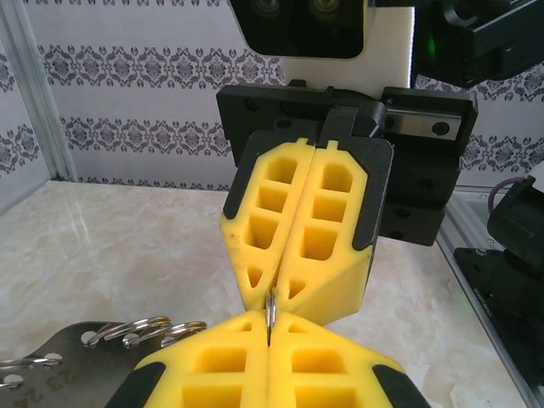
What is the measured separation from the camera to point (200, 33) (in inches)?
22.38

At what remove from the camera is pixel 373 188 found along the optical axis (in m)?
0.10

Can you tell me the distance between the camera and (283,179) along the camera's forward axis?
4.87 inches

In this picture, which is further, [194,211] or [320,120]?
[194,211]

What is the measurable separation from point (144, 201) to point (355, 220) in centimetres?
55.2

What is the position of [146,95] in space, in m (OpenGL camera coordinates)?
(-0.228, 0.212, -0.635)

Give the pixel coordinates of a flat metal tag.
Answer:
(64,348)

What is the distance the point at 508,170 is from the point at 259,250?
2.315 ft

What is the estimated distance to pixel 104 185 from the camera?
2.130 ft

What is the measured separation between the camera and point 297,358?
7.2cm

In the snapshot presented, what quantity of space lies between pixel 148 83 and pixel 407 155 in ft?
1.97

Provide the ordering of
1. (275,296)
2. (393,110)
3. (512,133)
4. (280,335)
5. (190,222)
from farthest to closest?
(512,133)
(190,222)
(393,110)
(275,296)
(280,335)

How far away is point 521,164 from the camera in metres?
0.62

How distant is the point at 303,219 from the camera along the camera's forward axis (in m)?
0.10

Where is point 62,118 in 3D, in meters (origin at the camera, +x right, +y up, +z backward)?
(-0.417, 0.180, -0.677)

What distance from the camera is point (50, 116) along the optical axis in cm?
66.6

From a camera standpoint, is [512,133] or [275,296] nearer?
[275,296]

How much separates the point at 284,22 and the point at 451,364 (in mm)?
359
